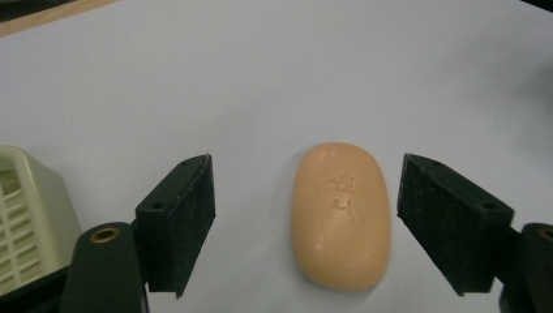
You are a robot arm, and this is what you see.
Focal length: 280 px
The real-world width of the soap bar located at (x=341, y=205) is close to 6 centimetres.
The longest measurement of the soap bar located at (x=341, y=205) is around 9 centimetres.
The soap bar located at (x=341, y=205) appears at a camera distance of 16 centimetres.
